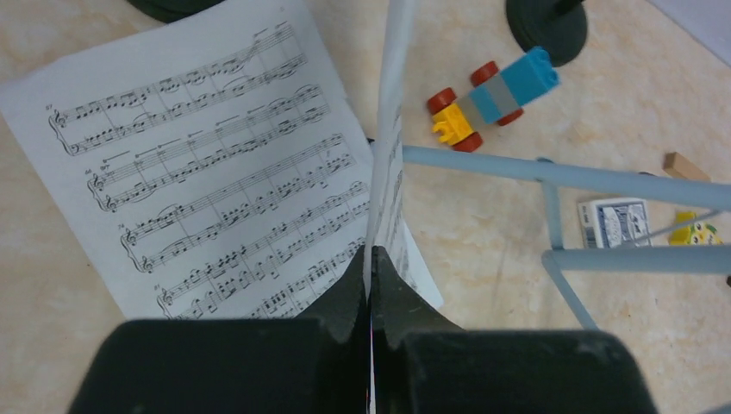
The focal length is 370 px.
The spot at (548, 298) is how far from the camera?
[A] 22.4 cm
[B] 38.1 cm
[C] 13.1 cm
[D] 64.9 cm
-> [B]
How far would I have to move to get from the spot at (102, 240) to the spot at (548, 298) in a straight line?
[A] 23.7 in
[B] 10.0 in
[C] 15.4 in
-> [C]
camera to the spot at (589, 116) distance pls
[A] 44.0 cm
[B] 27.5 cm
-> [A]
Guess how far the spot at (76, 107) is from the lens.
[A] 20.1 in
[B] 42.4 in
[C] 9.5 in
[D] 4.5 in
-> [C]
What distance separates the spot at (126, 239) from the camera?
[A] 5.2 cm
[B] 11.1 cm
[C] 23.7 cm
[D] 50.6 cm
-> [C]
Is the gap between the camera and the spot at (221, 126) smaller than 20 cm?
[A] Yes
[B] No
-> [B]
